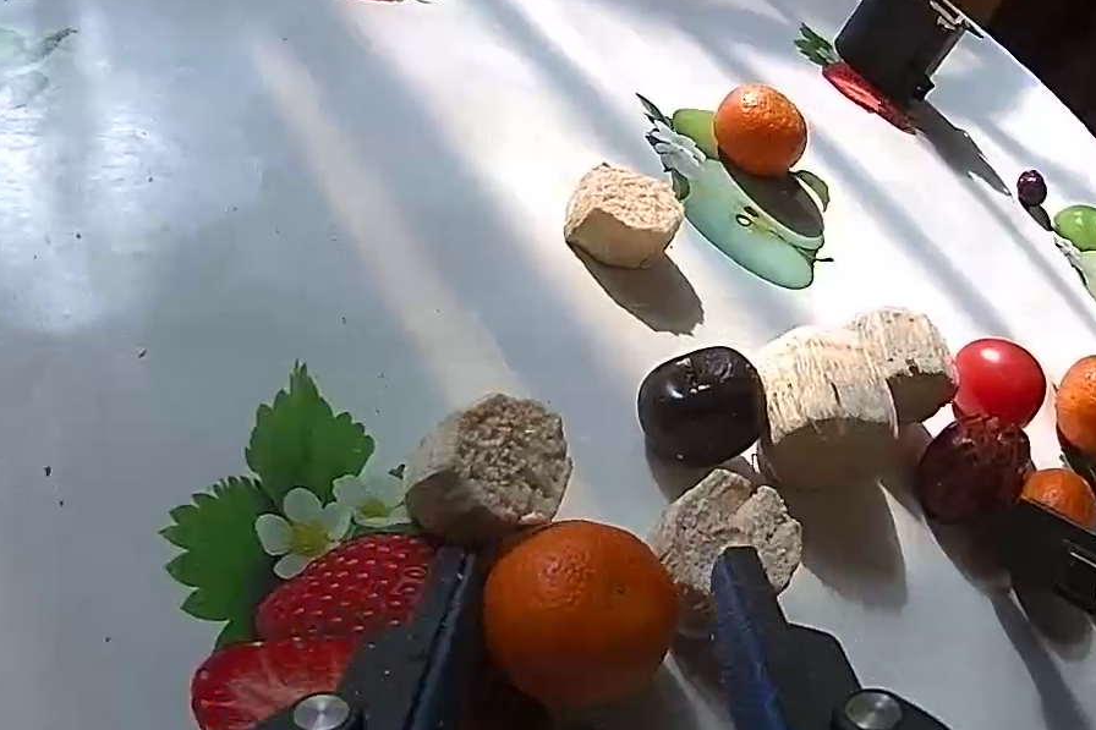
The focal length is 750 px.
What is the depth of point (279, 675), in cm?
10.6
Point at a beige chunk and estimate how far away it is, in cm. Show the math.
Location: (494, 471)
Opposite edges: (405, 499), (564, 441)
Size in the image = √((564 - 405)² + (499 - 441)²) = 169 px
True size ≈ 2.9 cm
Depth = focal length × true size / size in the image = 750 × 2.9 / 169 = 12.9 cm
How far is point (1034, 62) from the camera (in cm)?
119.4
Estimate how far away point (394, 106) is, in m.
0.20
